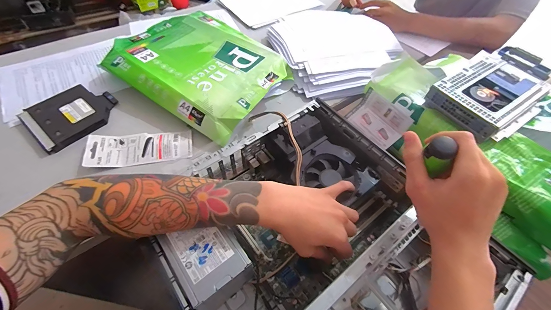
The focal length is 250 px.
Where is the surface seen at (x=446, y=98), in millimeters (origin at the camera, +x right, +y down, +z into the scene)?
(274, -91, 399)

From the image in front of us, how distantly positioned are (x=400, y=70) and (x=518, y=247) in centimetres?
33.9

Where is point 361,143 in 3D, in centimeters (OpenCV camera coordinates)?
(14.0, -1.8, 40.4)

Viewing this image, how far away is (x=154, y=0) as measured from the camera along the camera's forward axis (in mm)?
2121

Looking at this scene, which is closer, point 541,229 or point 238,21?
point 541,229

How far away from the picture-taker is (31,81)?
598 mm

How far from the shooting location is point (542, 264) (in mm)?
336

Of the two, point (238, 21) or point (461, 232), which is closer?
point (461, 232)

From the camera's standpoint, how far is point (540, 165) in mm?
361

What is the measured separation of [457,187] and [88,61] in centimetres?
82.6

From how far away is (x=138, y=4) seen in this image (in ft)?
6.884

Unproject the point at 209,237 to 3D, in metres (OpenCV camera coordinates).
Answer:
(-0.080, 0.099, 0.301)

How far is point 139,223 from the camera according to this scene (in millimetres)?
267

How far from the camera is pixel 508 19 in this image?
736 mm

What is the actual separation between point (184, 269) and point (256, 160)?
0.742 feet

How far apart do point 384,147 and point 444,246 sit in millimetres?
249

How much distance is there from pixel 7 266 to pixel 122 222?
92 millimetres

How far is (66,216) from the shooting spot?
0.258 metres

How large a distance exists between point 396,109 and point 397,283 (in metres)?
0.289

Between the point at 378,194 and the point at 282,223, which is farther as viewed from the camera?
the point at 378,194

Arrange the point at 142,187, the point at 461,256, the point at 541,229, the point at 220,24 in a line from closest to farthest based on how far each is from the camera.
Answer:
the point at 461,256 < the point at 142,187 < the point at 541,229 < the point at 220,24

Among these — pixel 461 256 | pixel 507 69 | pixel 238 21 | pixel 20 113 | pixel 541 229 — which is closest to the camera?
pixel 461 256

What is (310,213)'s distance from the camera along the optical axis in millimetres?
294
